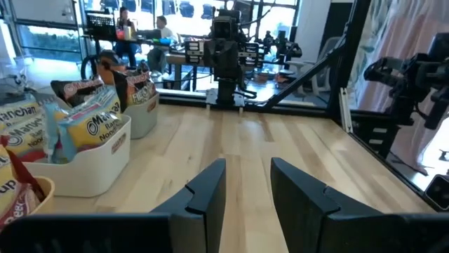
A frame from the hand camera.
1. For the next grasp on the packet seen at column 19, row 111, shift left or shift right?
left
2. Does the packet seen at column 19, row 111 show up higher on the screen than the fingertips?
yes
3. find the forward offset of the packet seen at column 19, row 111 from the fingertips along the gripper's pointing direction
26 cm
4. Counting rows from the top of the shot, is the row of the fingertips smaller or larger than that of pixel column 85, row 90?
larger
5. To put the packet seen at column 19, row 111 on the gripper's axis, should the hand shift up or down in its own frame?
down
